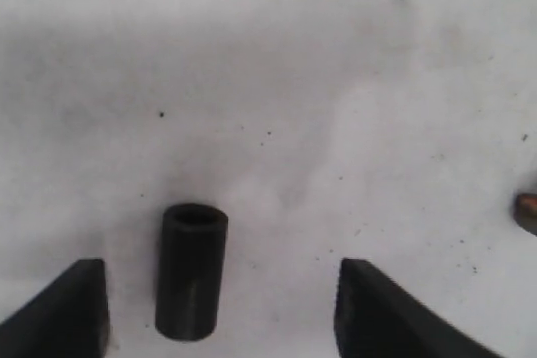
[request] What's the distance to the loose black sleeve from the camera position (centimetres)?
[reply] 12.8
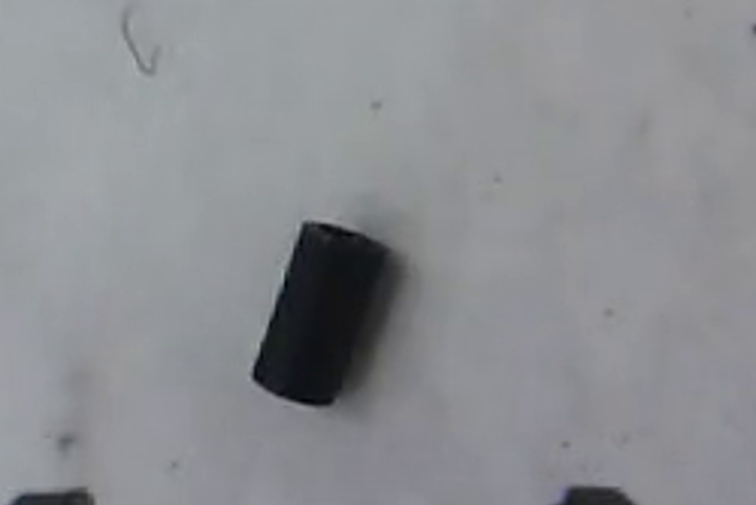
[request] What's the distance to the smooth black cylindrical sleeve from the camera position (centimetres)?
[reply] 28.9
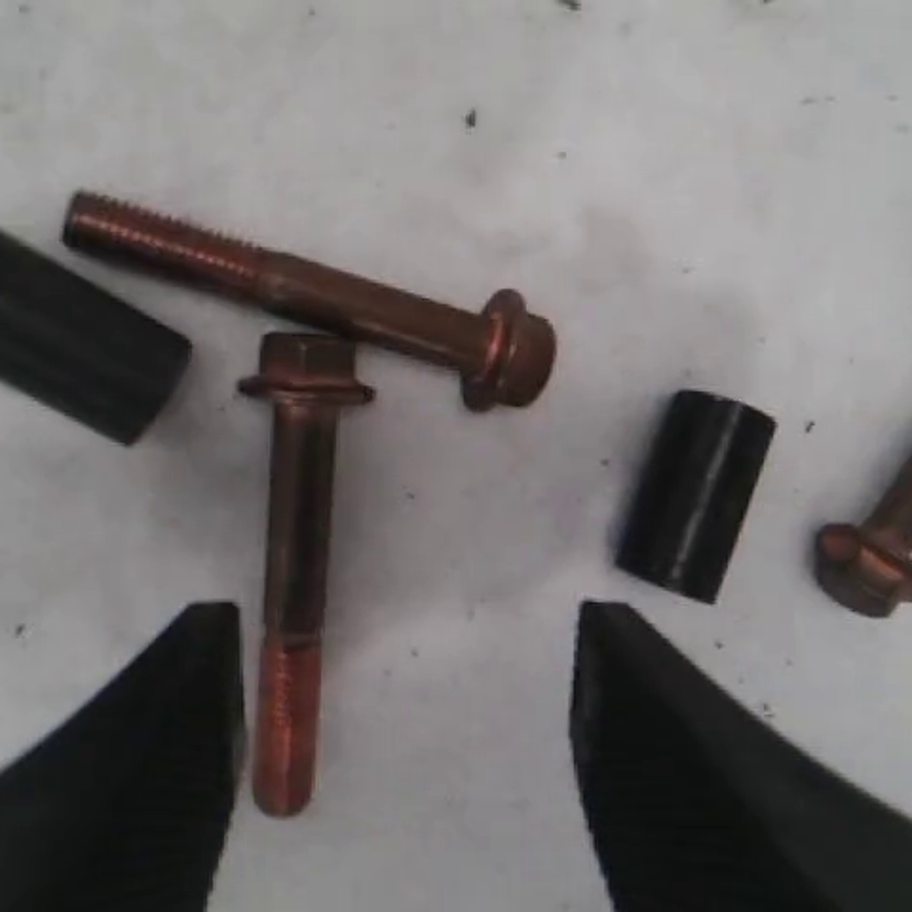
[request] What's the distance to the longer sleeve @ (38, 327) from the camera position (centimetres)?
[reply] 12.2
